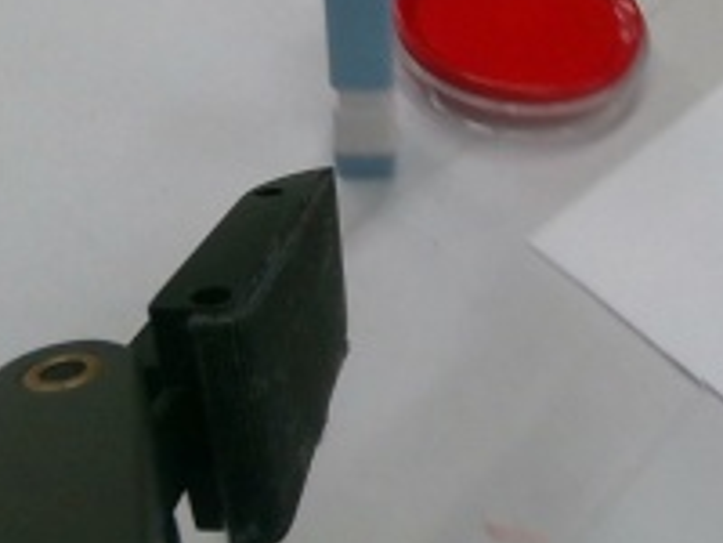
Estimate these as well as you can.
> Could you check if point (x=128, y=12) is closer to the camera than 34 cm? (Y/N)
Y
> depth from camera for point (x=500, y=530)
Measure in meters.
The estimated depth of point (x=500, y=530) from the camera is 0.155 m.
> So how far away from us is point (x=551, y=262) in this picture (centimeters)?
The range from the camera to point (x=551, y=262) is 19.5 cm.
